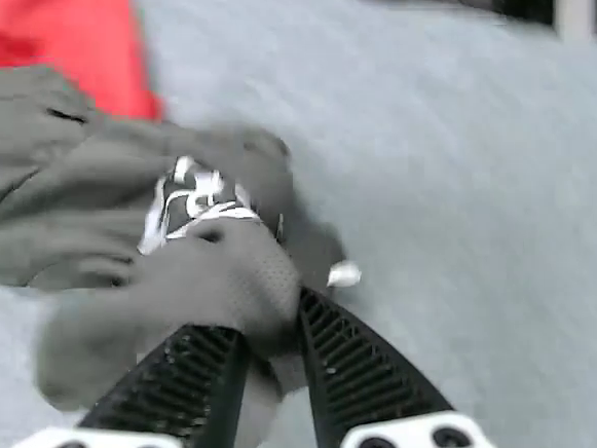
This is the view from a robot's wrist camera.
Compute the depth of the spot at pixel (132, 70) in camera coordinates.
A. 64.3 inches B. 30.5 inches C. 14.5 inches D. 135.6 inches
C.
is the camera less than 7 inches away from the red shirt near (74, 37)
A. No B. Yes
A.
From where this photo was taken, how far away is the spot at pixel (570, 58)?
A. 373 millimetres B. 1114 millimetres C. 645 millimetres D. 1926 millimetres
A.
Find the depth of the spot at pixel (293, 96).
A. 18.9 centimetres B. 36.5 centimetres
B.
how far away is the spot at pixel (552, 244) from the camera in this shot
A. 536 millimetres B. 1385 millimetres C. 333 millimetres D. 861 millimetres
C.
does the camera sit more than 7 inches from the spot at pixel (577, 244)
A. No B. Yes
B.
